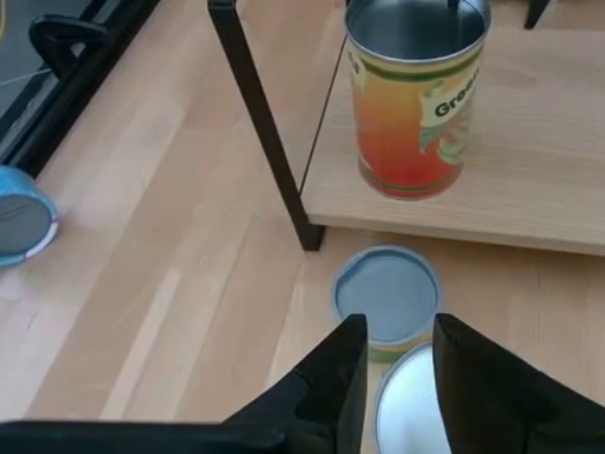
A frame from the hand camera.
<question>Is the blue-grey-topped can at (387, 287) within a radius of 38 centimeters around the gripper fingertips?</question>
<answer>Yes.</answer>
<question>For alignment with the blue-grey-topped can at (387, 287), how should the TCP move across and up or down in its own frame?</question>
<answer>Right: 0.8 centimeters, down: 5.7 centimeters.</answer>
